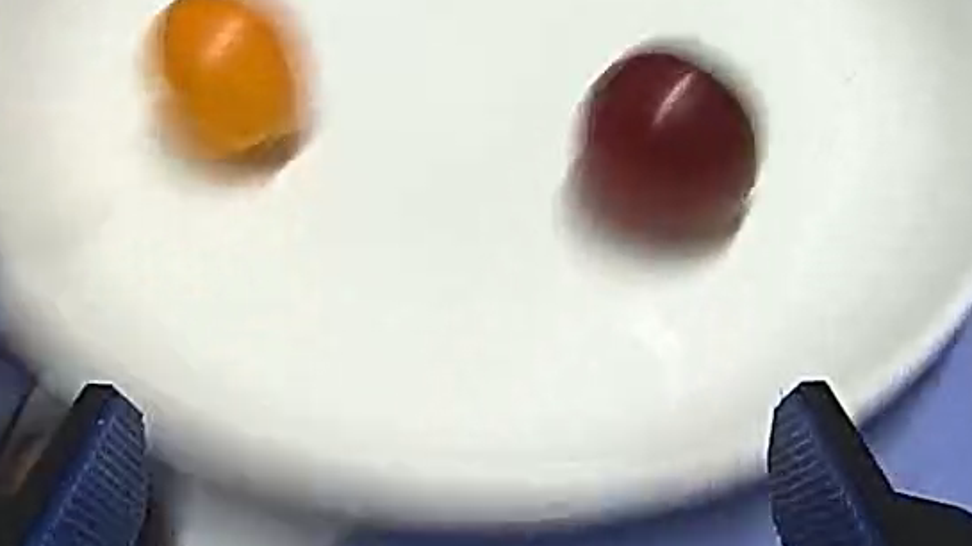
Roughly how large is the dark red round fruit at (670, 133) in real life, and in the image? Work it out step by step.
Actual span ≈ 3.9 cm
Endpoints: (655, 239), (683, 53)
Apparent span = sqrt((683 - 655)^2 + (239 - 53)^2) = 188 px
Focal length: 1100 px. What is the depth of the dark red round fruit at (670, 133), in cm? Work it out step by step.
Depth = focal length * actual span / apparent span = 1100 * 3.9 / 188 = 22.8 cm
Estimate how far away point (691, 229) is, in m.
0.225
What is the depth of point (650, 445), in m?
0.190
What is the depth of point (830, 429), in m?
0.103
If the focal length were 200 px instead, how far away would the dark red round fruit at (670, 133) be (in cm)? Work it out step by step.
Depth = focal length * actual span / apparent span = 200 * 3.9 / 188 = 4.1 cm
